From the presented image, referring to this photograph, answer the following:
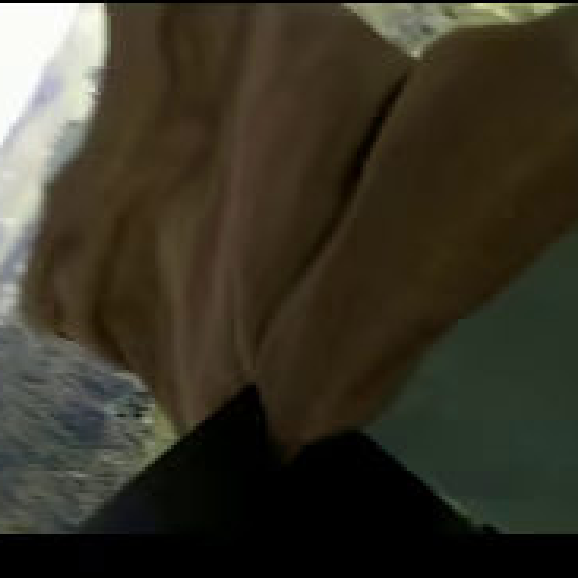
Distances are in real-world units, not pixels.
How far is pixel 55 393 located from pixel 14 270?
0.084 m

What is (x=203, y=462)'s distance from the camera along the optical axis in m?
0.119

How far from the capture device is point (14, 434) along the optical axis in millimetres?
469

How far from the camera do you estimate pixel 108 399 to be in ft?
1.508

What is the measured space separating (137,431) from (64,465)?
0.184ft

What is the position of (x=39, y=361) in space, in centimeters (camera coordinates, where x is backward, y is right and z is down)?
(-46.3, -16.2, 4.7)

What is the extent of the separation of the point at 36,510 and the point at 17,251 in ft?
0.561

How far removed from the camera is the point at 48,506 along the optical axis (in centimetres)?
46.8

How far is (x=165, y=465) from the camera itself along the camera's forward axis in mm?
117

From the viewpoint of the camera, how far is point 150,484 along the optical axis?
11.0cm

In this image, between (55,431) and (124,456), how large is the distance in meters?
0.049

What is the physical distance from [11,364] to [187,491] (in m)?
0.394

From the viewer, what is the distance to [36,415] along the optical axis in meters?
0.466

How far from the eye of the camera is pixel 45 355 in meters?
0.462

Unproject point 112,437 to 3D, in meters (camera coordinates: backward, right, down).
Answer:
(-0.462, -0.114, 0.096)

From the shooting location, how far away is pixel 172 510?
4.05 inches

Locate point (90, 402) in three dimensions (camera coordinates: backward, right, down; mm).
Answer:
(-462, -129, 74)
